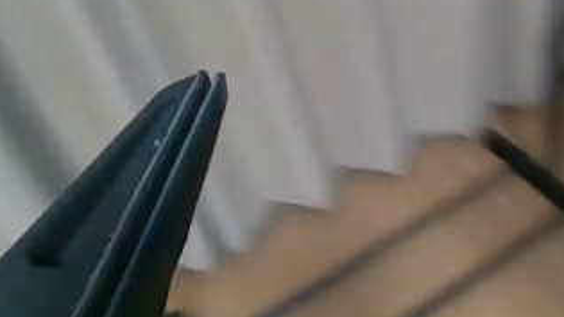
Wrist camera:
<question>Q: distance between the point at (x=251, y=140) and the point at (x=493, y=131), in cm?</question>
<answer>~53.7 cm</answer>
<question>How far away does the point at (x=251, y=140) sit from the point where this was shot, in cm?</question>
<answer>~112.8 cm</answer>
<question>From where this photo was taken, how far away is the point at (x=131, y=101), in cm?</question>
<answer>~93.8 cm</answer>
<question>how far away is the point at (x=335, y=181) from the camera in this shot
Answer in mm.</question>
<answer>~1239 mm</answer>
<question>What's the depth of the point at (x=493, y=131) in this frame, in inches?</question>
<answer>~49.6 in</answer>
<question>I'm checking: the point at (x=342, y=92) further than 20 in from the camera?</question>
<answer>Yes</answer>
